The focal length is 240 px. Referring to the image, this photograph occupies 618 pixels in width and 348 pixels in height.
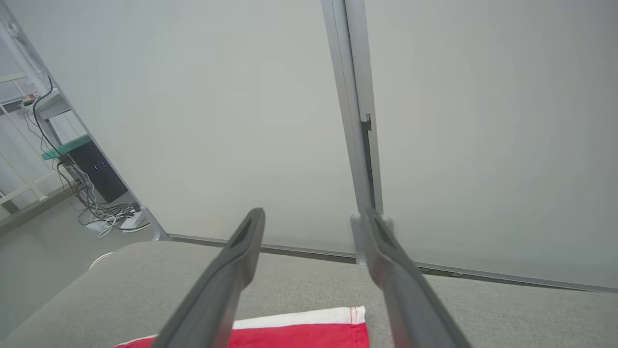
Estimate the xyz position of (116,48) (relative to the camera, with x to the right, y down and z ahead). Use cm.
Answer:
(-52.6, -39.3, 62.5)

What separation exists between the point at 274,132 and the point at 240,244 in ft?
1.78

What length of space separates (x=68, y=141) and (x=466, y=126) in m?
2.41

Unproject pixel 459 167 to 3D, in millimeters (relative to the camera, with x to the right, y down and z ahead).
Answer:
(301, -51, 476)

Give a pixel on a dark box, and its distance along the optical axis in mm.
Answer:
[98,179], 1690 mm

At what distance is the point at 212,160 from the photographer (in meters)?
0.74

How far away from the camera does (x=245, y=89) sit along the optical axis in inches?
21.98

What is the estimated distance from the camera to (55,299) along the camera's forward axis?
0.45 m

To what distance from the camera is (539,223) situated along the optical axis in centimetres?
47.4

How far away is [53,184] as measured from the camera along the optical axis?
2.08m

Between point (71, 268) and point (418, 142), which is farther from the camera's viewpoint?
point (71, 268)

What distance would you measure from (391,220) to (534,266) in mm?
335

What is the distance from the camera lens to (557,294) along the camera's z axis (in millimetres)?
266

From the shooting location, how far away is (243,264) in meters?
0.08

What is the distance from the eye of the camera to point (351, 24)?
0.41 meters

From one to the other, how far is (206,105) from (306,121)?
0.29 meters

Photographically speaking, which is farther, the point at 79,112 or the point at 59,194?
the point at 59,194

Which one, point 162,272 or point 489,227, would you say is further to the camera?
point 489,227
